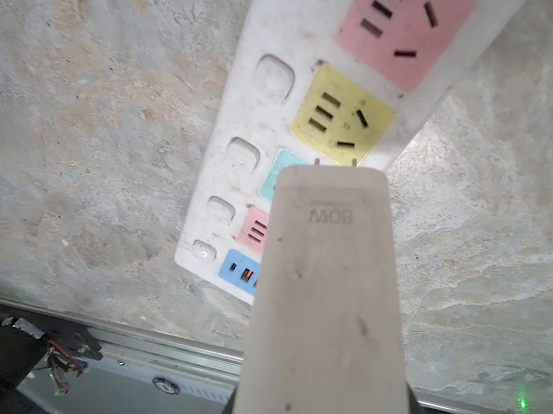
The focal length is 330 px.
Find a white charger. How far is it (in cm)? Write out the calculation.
Pixel: (324, 301)
Edges: (252, 307), (400, 318)
Apparent span = √((400 − 252)² + (318 − 307)²) = 148 px
True span ≈ 3.3 cm
Depth = focal length × true span / apparent span = 330 × 3.3 / 148 = 7.4 cm
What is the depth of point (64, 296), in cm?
39.9
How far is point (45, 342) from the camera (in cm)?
45.2
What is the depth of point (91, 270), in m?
0.34
